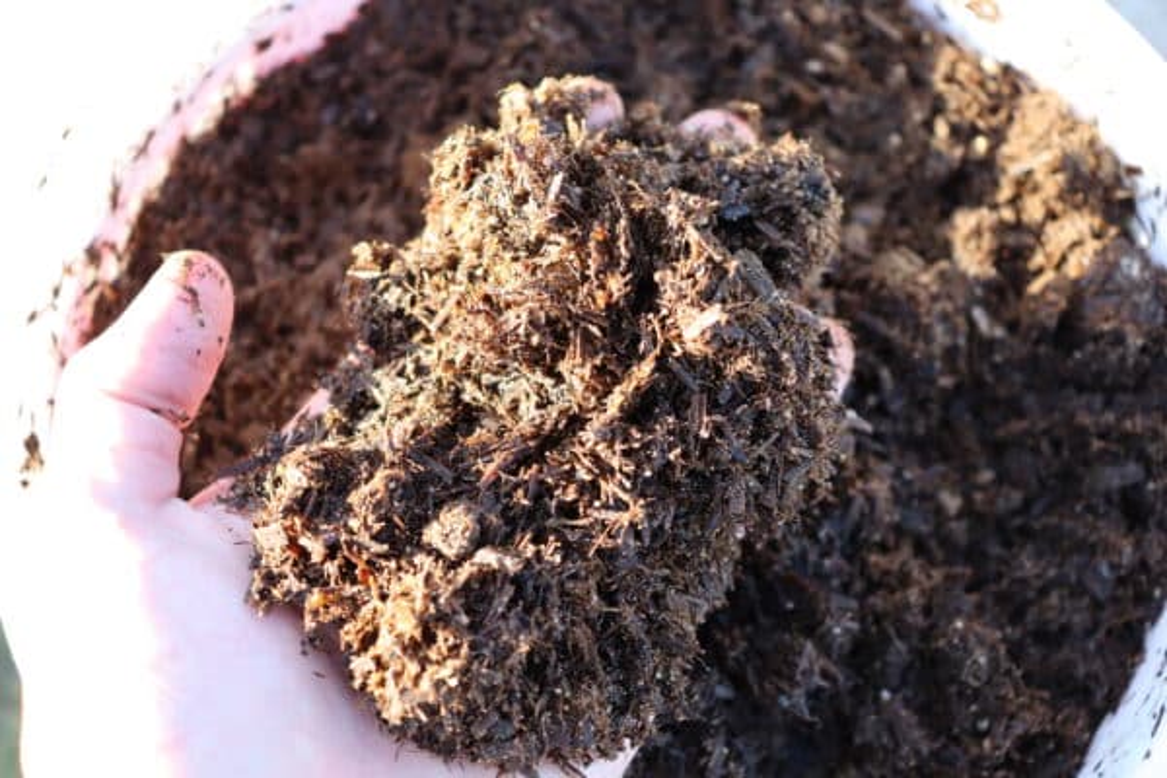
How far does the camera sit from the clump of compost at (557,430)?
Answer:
336 mm
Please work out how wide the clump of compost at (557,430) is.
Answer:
100 mm
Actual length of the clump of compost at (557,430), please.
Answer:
140 mm
